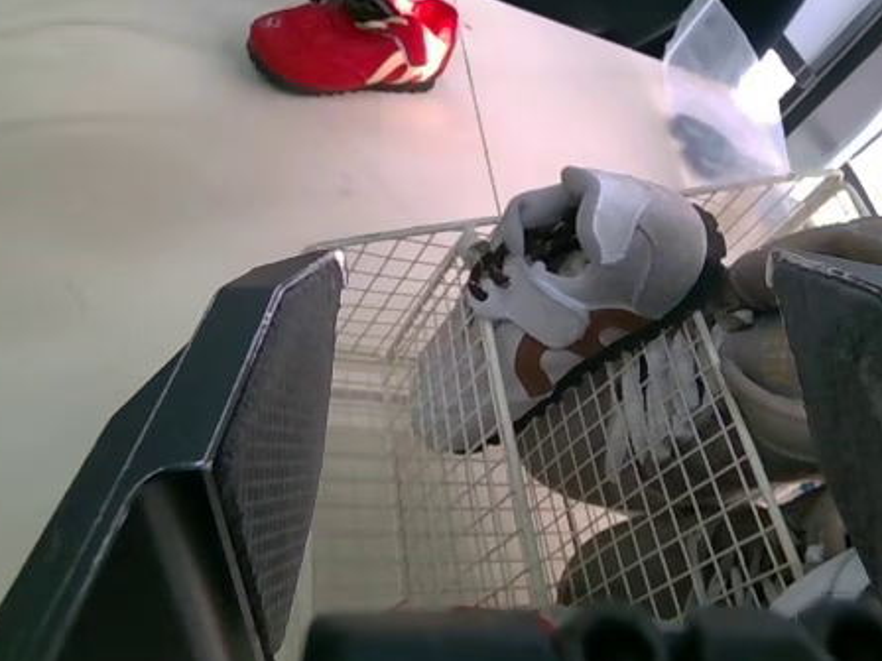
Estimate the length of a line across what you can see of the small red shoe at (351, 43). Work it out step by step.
True size ≈ 15.2 cm
Endpoints: (248, 46), (455, 41)
Size in the image = √((455 - 248)² + (46 - 41)²) = 207 px
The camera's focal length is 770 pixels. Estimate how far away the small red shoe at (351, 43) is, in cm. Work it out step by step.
Distance = focal length × true size / size in the image = 770 × 15.2 / 207 = 56.5 cm
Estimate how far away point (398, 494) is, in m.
0.39
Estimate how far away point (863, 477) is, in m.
0.08
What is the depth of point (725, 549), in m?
0.28
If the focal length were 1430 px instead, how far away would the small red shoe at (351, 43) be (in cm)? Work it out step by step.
Distance = focal length × true size / size in the image = 1430 × 15.2 / 207 = 105.0 cm
